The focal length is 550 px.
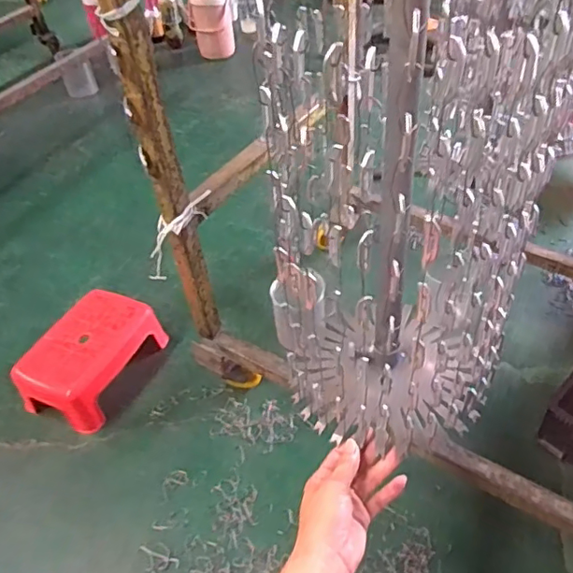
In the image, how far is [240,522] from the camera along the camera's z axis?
2.852 feet

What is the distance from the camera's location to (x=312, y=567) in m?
0.441

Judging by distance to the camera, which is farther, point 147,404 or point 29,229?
point 29,229

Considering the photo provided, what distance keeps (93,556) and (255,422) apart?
1.044 ft

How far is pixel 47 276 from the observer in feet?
4.299

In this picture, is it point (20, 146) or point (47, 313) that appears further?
point (20, 146)

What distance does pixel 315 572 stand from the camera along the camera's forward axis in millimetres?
440

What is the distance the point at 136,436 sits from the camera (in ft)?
3.268

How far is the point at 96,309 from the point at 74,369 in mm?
132

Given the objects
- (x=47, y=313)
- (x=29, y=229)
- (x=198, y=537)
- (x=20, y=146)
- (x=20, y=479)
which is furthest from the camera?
(x=20, y=146)

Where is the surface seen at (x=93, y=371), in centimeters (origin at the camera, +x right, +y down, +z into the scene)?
(-33.5, 14.7, 98.3)

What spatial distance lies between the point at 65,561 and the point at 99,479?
0.127 metres

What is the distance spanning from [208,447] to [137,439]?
0.130m

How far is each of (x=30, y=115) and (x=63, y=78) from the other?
0.166m

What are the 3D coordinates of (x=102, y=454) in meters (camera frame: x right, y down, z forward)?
(-0.317, 0.291, 0.982)

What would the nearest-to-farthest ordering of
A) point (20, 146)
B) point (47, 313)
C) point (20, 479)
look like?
1. point (20, 479)
2. point (47, 313)
3. point (20, 146)

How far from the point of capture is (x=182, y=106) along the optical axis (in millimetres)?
1898

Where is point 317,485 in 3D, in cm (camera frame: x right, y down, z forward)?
(2.9, 17.8, 49.7)

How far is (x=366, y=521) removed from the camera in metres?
0.508

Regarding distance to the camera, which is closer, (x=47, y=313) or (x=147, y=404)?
(x=147, y=404)

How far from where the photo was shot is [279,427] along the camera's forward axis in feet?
3.207

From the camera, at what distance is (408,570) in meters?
0.800

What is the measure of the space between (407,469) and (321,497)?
44.9 cm
